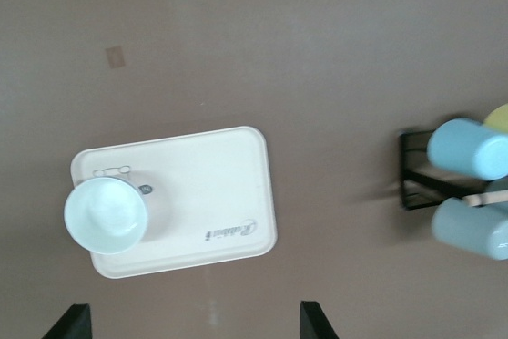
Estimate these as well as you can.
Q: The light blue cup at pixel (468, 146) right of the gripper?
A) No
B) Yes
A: B
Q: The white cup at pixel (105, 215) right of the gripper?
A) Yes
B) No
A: B
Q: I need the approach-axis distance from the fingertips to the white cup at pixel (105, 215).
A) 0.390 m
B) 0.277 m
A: A
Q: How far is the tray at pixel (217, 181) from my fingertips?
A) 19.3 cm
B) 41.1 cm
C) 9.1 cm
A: B
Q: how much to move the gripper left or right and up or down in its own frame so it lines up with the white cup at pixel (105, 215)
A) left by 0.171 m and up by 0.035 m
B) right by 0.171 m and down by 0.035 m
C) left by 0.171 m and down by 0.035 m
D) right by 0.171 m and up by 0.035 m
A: C
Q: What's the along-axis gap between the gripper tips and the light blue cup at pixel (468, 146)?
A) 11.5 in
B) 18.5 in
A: A
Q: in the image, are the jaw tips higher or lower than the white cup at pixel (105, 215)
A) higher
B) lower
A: B
